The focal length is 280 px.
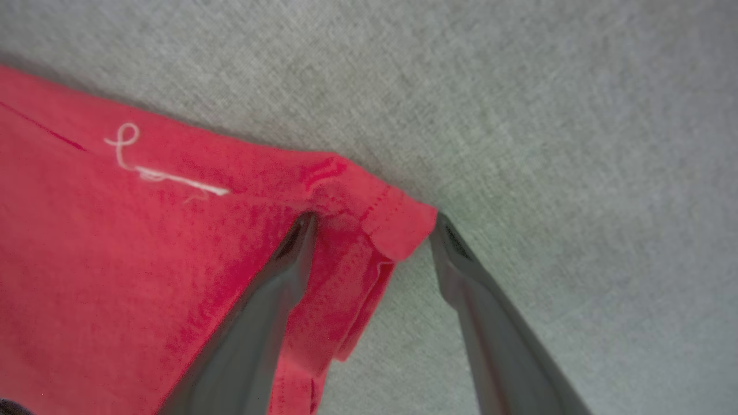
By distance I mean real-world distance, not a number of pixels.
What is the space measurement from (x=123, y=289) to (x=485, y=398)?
131 mm

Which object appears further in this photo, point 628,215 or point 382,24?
point 628,215

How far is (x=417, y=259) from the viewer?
0.11m

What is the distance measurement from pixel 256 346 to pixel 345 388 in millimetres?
101

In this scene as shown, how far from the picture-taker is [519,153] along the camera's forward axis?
0.09 metres

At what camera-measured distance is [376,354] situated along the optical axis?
13.1 centimetres

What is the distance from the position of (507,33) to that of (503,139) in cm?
3.0

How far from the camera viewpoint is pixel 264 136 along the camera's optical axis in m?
0.09

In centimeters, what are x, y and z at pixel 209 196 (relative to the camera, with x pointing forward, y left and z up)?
(9.3, 5.2, 0.3)

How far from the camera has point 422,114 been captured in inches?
3.32

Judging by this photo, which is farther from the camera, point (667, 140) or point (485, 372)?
point (667, 140)

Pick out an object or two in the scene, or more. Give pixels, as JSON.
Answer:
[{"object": "loose white thread", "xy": [168, 173]}]

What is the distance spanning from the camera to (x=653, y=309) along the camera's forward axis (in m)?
0.13

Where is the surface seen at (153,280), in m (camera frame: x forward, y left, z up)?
(0.107, 0.082, -0.030)

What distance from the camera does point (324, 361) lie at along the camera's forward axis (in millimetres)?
122

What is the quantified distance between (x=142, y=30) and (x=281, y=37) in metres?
0.04

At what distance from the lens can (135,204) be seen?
9.3 cm

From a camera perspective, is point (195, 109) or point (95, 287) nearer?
point (195, 109)
